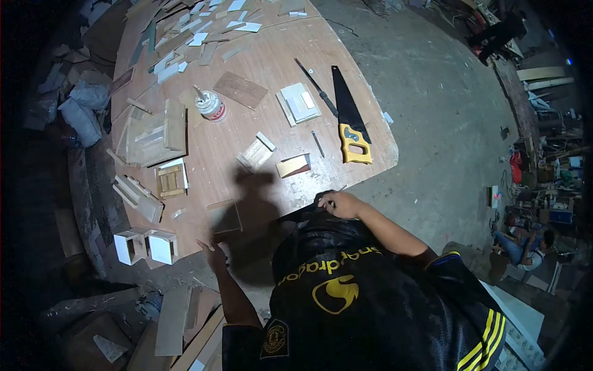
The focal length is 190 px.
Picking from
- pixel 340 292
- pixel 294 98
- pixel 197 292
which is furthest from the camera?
pixel 197 292

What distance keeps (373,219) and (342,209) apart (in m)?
0.091

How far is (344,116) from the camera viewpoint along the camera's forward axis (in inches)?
25.13

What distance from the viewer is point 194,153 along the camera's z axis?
0.619 m

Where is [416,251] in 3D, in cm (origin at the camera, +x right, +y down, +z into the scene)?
(25.5, 13.7, 37.3)

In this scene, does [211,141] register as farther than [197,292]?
No

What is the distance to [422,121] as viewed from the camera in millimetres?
1496

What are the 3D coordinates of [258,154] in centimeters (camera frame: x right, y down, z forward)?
(-16.8, -13.2, 64.0)

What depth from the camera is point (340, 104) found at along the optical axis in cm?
64.4

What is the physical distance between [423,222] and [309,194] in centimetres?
149.6

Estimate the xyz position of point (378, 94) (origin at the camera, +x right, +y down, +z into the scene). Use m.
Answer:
(0.632, -0.864, 1.442)

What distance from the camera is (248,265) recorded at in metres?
1.373

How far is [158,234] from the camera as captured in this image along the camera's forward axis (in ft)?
1.866

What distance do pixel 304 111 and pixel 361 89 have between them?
268 millimetres

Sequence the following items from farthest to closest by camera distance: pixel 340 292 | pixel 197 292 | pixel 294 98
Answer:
pixel 197 292 > pixel 294 98 > pixel 340 292

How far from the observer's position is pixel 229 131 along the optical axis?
2.058 feet

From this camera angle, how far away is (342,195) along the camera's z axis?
529 millimetres

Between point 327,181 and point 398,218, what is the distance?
46.31 inches

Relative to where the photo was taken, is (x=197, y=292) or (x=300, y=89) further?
(x=197, y=292)

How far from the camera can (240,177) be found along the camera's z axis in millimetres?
647

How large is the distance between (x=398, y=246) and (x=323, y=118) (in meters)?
0.497

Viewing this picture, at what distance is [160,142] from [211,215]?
345 millimetres
